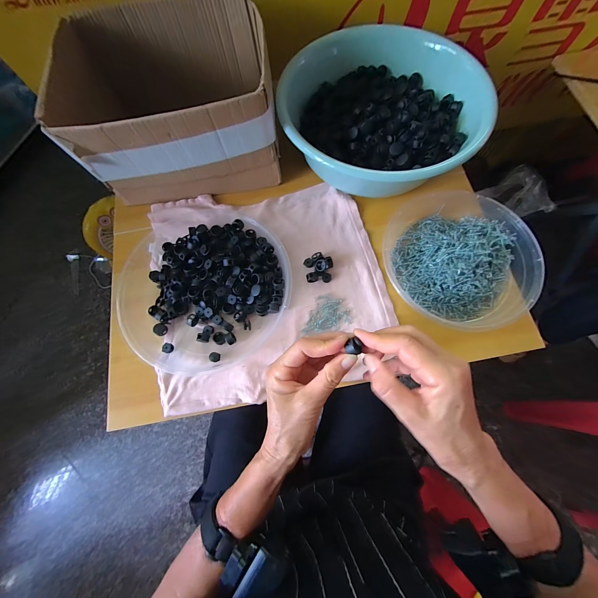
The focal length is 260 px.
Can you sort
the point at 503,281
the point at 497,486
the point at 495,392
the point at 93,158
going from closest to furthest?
the point at 497,486 < the point at 93,158 < the point at 503,281 < the point at 495,392

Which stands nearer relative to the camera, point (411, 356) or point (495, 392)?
point (411, 356)

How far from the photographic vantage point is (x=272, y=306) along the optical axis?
360mm

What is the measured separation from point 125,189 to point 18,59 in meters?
0.308

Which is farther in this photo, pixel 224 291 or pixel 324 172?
pixel 324 172

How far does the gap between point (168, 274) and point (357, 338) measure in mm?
293

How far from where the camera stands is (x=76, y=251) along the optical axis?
1.009 meters

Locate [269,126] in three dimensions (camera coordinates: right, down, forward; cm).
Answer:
(-3.9, -22.7, 34.2)

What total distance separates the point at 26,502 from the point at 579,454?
156.0 centimetres

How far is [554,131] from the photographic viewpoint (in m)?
0.836

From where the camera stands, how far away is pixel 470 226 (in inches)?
15.01

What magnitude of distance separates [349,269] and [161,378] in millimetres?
301

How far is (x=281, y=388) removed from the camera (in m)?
0.245

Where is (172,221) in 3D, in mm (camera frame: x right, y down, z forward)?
(-198, -121, 405)

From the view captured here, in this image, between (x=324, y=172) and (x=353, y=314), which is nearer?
(x=353, y=314)

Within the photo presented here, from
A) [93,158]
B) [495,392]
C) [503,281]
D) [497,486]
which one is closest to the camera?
[497,486]

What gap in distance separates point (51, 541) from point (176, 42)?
1.228m

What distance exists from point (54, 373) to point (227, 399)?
2.887ft

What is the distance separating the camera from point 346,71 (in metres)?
0.446

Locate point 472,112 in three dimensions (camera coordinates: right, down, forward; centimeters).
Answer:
(25.3, -27.2, 37.8)

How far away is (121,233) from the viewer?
1.383 ft

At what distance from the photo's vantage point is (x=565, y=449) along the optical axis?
28.15 inches

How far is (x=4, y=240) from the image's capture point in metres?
0.949
